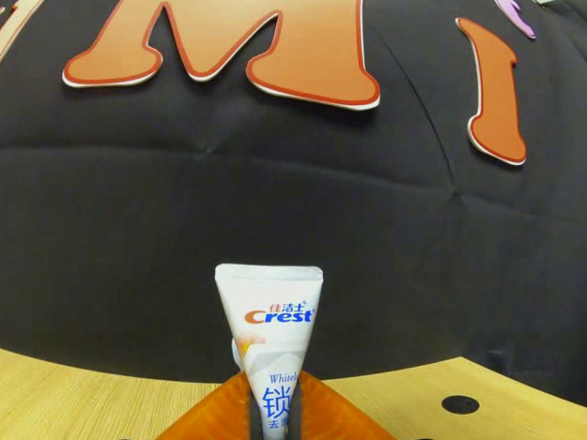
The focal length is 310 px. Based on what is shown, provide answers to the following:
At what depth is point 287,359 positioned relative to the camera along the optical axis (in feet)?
0.35

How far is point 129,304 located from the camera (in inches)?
10.75

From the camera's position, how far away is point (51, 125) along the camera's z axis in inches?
9.13

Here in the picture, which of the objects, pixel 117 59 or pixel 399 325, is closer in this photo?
pixel 117 59

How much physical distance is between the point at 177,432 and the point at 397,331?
13.44 inches

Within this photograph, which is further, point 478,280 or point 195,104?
point 478,280

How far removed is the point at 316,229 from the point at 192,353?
0.696 ft

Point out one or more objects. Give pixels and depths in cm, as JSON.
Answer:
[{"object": "toothpaste", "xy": [270, 339], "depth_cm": 10.6}]

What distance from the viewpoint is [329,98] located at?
0.980 feet

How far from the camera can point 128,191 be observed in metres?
0.26

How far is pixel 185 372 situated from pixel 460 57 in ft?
2.13

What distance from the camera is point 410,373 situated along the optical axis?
35.6 cm

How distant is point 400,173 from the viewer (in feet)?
1.08

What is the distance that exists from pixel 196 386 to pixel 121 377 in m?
0.10

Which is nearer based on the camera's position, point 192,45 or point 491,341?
point 192,45

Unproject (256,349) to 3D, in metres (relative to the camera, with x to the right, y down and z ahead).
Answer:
(-0.013, 0.056, 0.105)

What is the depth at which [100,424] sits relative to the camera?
18.4 cm

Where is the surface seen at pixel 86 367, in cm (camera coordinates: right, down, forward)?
(-25.2, 20.3, 26.1)
